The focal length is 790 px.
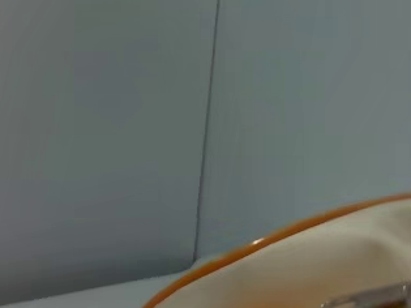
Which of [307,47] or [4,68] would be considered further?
[307,47]

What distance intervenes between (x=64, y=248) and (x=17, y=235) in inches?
1.71

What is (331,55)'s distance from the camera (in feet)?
2.490

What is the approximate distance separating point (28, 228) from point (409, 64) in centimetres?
47.1

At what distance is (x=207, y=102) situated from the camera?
0.652m

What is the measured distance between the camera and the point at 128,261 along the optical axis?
2.101 ft

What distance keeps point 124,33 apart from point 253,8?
0.138 metres

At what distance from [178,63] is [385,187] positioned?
34.9 cm

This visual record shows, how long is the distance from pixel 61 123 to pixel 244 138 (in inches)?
7.55

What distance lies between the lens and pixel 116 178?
1.995 ft

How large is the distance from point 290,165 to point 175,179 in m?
0.141

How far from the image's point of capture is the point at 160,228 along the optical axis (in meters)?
0.655

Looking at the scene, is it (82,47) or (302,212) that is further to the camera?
(302,212)

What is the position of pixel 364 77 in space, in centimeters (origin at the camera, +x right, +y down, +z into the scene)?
(15.8, -7.6, 80.3)

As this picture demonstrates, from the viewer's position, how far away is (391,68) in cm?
83.5

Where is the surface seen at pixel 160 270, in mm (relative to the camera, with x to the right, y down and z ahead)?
(-38, 97, 665)

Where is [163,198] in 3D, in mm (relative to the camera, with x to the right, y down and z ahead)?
(-34, 37, 650)

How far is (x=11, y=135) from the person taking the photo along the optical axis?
53.6 cm

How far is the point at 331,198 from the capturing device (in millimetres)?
805

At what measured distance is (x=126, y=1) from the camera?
0.570 metres

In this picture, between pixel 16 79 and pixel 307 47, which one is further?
pixel 307 47
